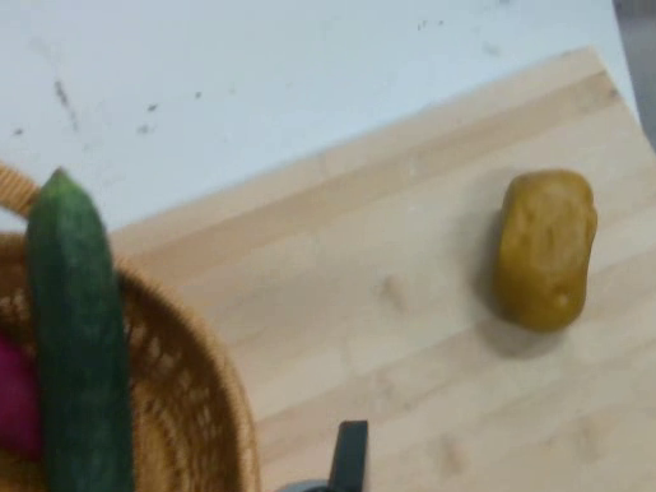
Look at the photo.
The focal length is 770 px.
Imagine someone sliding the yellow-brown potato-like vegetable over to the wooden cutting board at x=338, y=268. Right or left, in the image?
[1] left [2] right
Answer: [1] left
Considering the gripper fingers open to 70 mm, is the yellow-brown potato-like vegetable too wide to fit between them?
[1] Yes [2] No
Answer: [2] No
